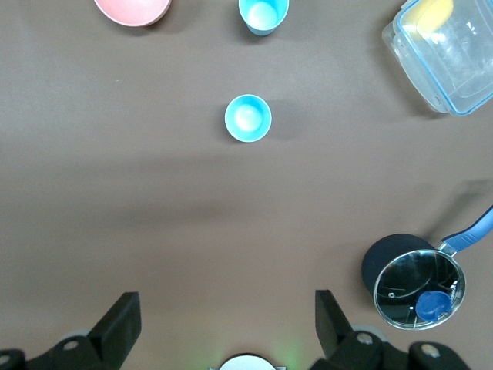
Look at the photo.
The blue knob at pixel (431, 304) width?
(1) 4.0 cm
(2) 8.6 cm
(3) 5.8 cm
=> (3)
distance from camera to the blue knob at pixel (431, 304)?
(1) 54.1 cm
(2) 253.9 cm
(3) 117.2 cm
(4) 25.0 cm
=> (1)
